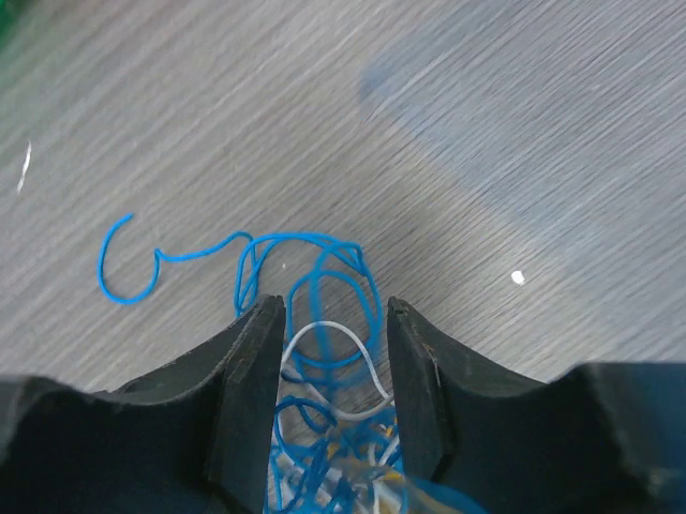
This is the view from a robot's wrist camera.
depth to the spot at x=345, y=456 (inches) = 7
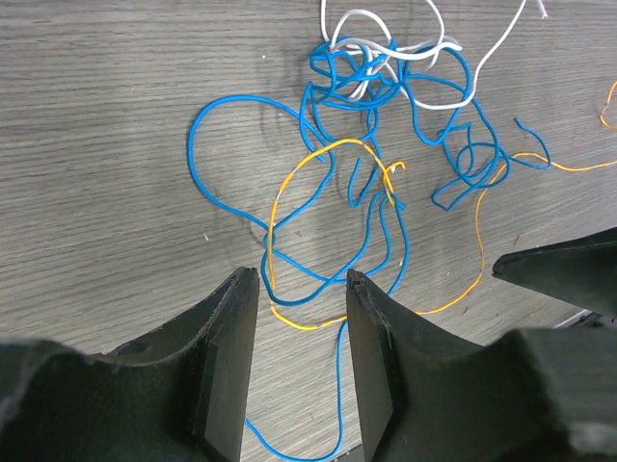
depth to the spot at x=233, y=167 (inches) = 7
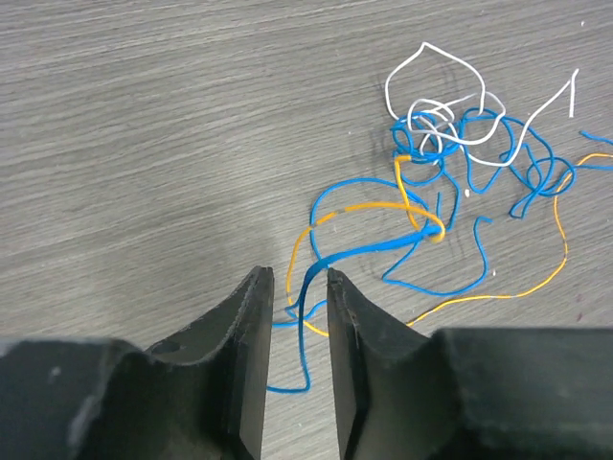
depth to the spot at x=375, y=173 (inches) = 10
